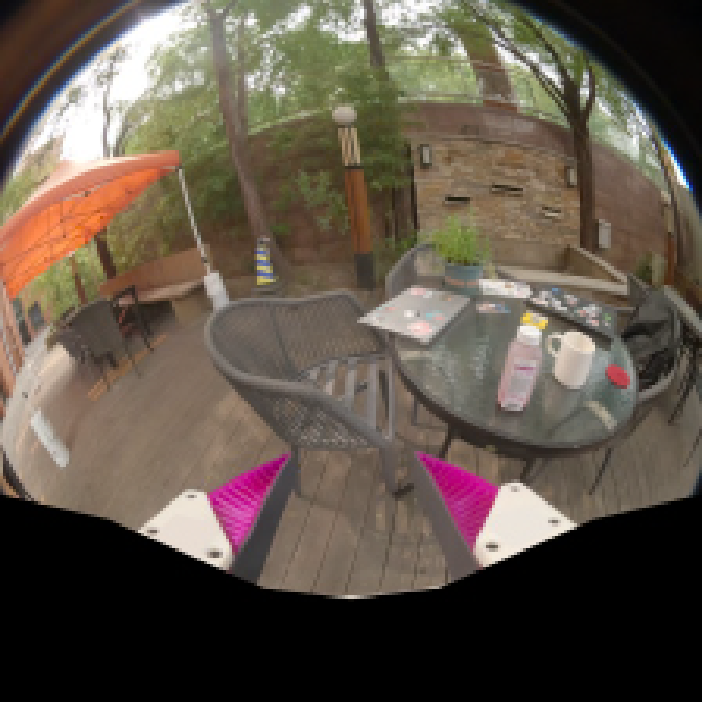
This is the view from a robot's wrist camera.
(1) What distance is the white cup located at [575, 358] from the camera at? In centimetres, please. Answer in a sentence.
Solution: The white cup located at [575, 358] sits about 43.8 centimetres away.
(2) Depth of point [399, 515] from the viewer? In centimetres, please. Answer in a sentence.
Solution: It's about 95.6 centimetres away.
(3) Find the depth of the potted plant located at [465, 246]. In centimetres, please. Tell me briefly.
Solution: Roughly 80.6 centimetres.
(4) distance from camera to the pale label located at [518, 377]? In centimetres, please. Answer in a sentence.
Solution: It's roughly 39.9 centimetres from the lens.
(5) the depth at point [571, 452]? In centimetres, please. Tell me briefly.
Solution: Around 34.2 centimetres.
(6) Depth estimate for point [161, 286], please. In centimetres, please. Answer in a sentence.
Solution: That's 314.1 centimetres.
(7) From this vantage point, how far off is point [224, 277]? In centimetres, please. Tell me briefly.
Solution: Around 376.4 centimetres.
